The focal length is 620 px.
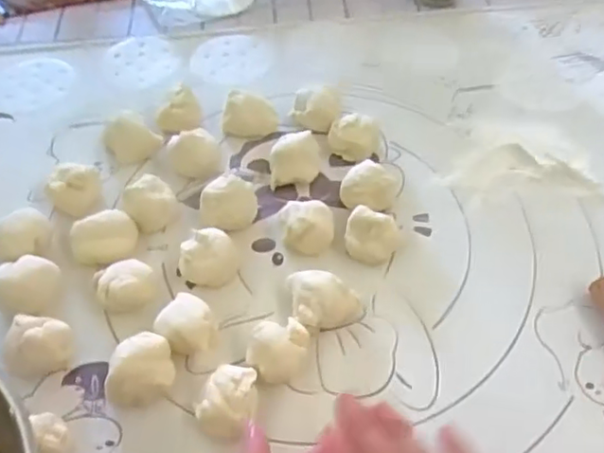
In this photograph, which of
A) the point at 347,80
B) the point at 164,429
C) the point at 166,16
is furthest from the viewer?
the point at 166,16

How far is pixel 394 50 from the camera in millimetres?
650

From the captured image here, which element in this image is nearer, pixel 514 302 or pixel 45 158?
pixel 514 302

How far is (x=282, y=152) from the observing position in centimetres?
53.0

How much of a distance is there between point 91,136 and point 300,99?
20.5cm

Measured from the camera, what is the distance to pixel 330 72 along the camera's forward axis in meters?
0.633

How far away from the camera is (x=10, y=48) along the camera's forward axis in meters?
0.678

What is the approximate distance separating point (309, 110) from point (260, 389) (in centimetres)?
26.1

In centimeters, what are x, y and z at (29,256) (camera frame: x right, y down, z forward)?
(-20.5, 2.2, 46.6)

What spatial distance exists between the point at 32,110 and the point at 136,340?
313mm

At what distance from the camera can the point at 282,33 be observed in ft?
2.224

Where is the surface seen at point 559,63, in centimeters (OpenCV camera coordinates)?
(26.8, -17.0, 64.2)

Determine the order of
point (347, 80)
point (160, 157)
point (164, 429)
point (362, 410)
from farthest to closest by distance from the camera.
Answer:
1. point (347, 80)
2. point (160, 157)
3. point (164, 429)
4. point (362, 410)

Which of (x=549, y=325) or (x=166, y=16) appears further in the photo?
(x=166, y=16)

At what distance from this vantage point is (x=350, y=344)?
0.446 meters

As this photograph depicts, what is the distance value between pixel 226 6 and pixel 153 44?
0.313ft

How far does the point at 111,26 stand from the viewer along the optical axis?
0.694 metres

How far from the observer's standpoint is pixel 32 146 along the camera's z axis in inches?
22.89

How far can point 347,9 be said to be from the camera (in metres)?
0.707

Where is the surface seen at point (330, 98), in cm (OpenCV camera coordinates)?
(2.7, -11.9, 57.2)

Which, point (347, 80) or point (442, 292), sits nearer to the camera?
point (442, 292)

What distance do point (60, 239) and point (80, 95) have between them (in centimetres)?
19.1

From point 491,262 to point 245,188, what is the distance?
0.205 m
